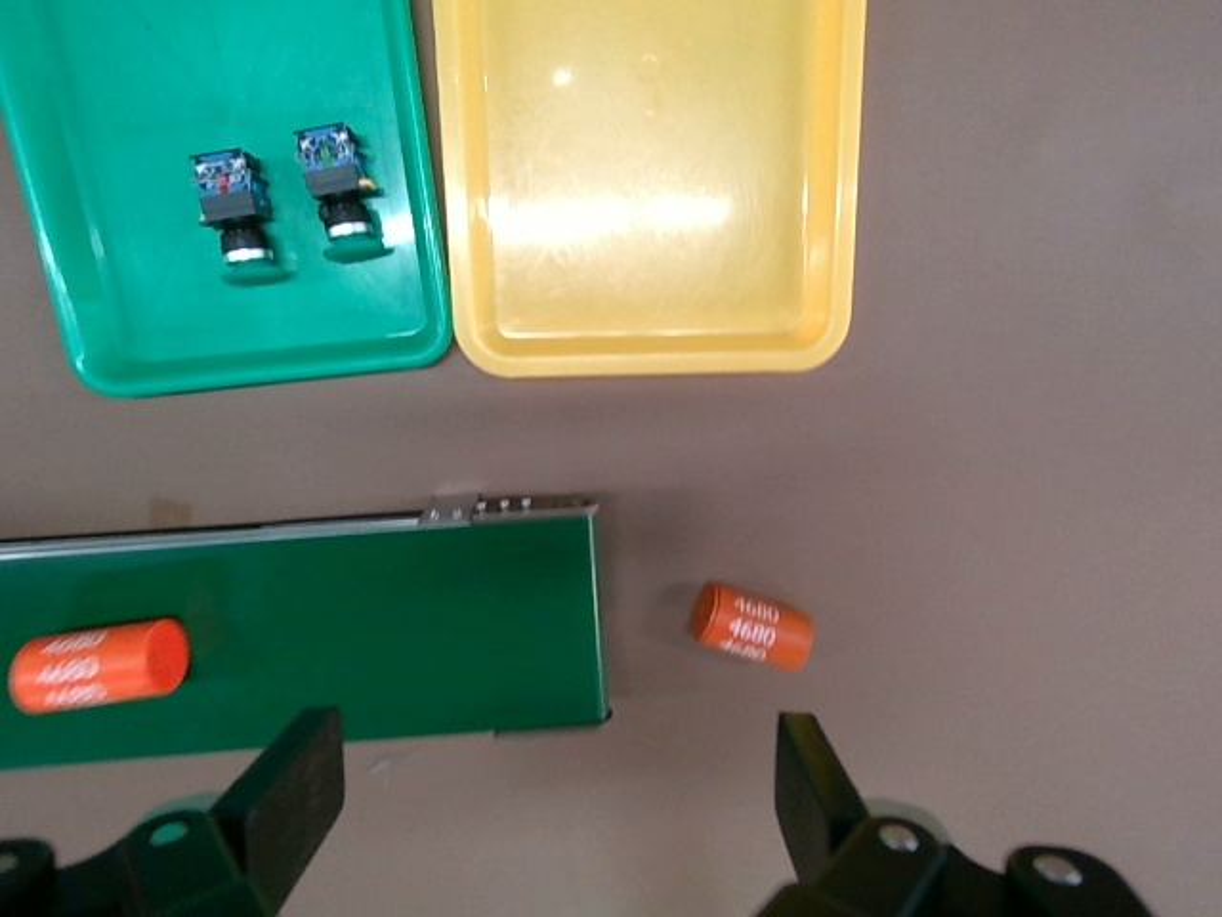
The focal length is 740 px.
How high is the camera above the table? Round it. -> 21 in
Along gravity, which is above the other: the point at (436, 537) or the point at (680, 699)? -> the point at (436, 537)
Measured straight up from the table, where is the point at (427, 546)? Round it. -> 3 in
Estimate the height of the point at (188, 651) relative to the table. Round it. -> 3 in
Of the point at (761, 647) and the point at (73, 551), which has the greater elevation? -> the point at (73, 551)
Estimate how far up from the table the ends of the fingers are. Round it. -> 15 in
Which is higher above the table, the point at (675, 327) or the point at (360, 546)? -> the point at (360, 546)
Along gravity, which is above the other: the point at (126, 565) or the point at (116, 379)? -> the point at (126, 565)
